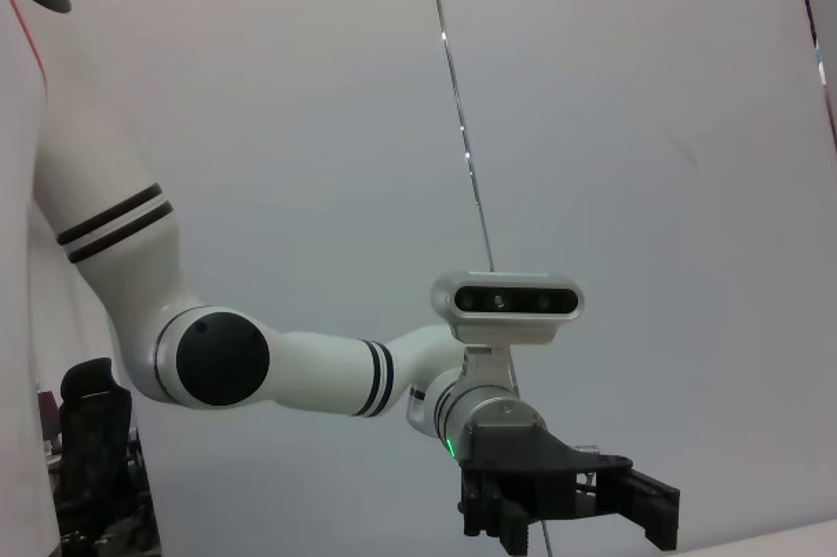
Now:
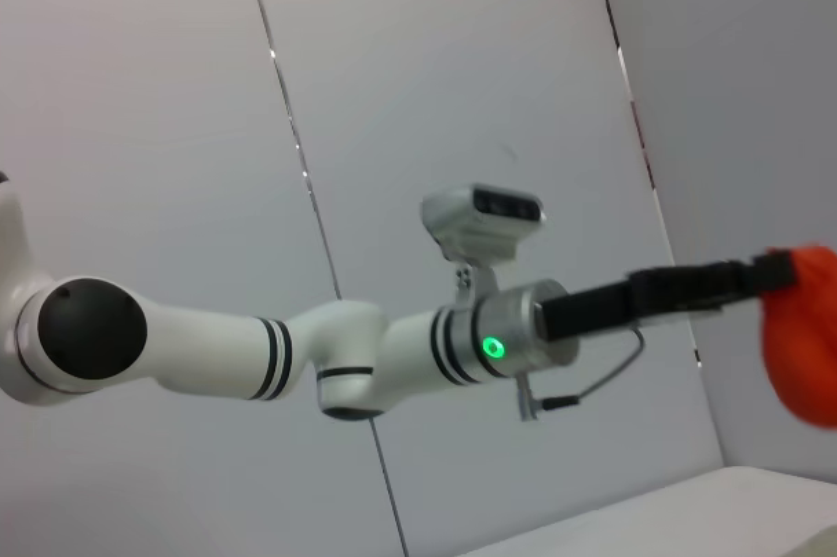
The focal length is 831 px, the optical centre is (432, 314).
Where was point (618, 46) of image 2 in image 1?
[815, 39]
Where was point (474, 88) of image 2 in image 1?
[651, 80]
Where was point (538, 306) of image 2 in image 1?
moved
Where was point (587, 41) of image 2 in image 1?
[781, 32]
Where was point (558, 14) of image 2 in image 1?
[750, 2]
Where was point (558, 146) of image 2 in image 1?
[739, 144]
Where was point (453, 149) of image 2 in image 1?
[624, 144]
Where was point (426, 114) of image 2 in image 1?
[597, 107]
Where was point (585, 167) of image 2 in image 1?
[768, 167]
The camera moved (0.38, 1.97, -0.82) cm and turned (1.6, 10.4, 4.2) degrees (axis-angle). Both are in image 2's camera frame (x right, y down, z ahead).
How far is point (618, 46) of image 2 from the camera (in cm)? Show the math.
Match in image 1: (815, 39)
Lens distortion: small
With the camera's turn undone = (815, 39) rotated by (-1.6, -10.4, -4.2) degrees = (624, 60)
Disparity in y = 60 - 46 = 14 px
Pixels from centre = 60 - 314 = -254 px
Depth = (focal length * move down - pixels from centre * move ahead) / disparity = (831 * 1.97 - (-254) * (-0.82)) / 14 = (1637.07 - 208.28) / 14 = 1428.79 / 14 = 102.1 cm
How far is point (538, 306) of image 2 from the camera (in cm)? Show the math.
Match in image 1: it moved, so can't triangulate
Depth: about 51.6 cm
